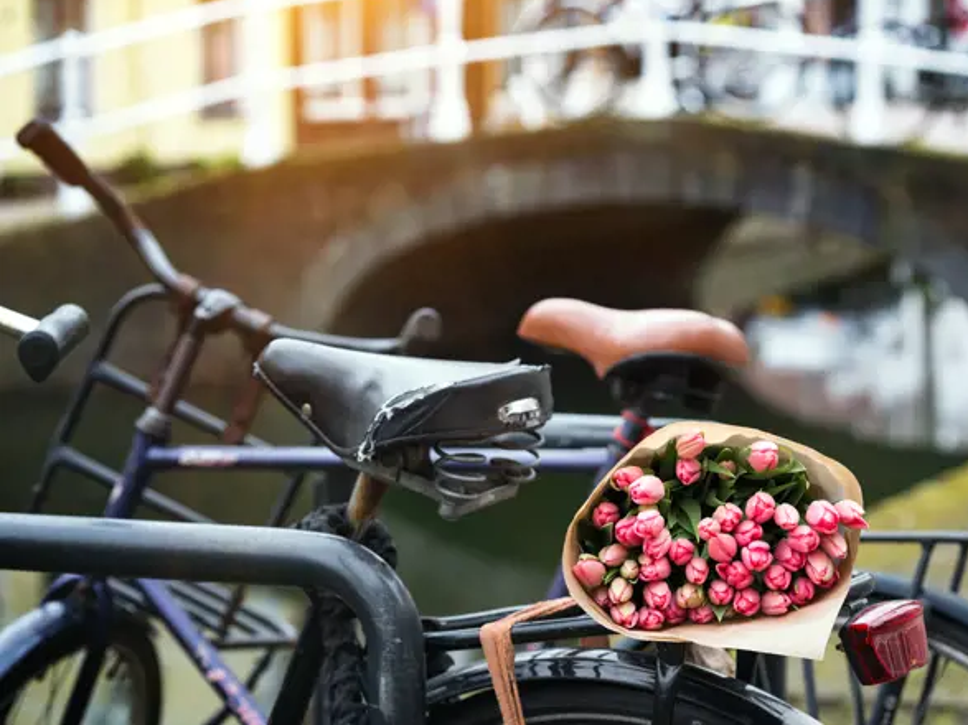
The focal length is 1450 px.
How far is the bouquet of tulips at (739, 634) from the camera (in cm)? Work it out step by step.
Edges: (563, 540), (859, 540)
Actual size ≈ 28.7 cm
Size in pixels = 859 − 563 = 296 px
Depth = focal length × actual size ÷ size in pixels = 1450 × 28.7 ÷ 296 = 140.6 cm
